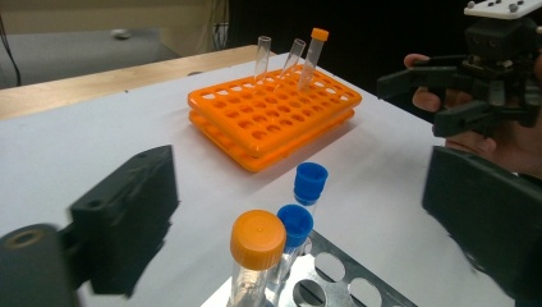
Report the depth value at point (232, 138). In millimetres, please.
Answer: 294 millimeters or so.
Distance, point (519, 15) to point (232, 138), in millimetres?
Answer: About 271 millimeters apart.
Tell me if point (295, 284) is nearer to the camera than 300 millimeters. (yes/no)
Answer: Yes.
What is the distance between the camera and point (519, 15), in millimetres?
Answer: Estimated at 225 millimeters.
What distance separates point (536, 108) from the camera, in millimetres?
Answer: About 222 millimeters from the camera.
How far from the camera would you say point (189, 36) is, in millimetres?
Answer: Point (189, 36) sits about 1935 millimeters away.
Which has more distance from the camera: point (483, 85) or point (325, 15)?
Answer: Point (325, 15) is the more distant one.
